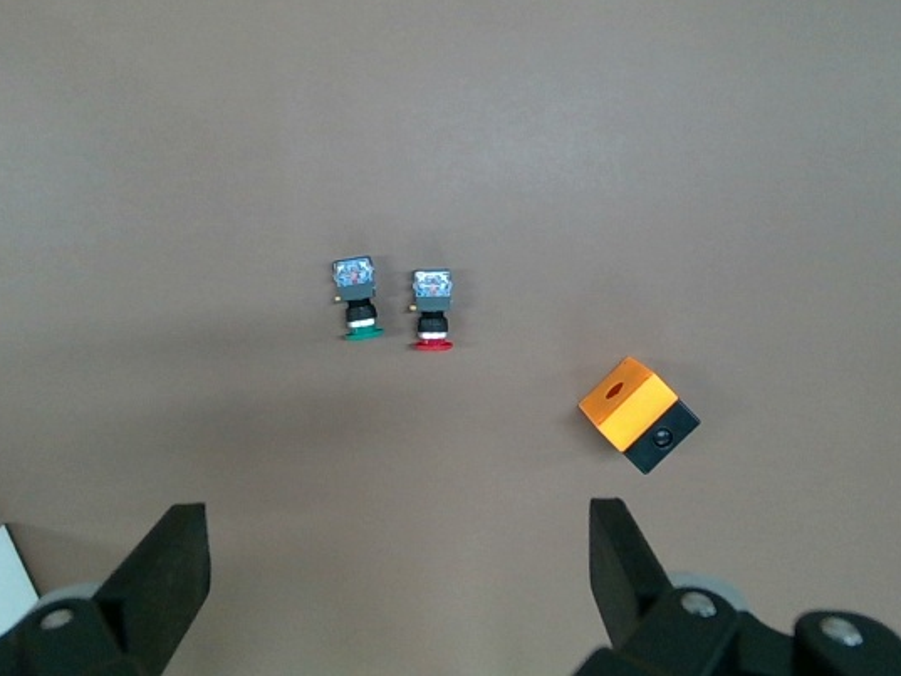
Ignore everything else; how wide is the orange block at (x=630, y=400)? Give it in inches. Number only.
2.8
